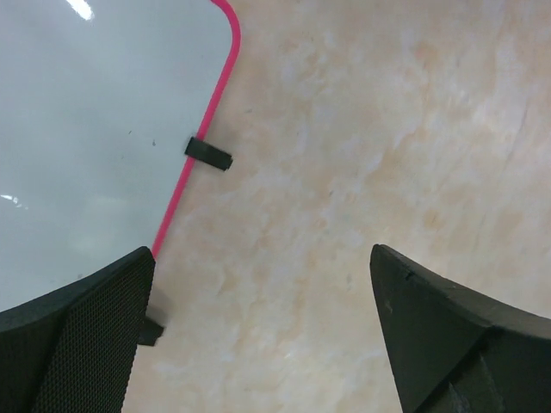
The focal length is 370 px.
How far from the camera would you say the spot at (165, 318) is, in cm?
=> About 30.1 cm from the camera.
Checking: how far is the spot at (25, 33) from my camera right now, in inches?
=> I'd say 7.4 in.
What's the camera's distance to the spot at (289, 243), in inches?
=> Roughly 11.0 in from the viewpoint.
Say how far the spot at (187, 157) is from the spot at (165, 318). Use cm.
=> Best guess: 13.8 cm.
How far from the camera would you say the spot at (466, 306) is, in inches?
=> That's 3.5 in.
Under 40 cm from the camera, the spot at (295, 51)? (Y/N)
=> Y
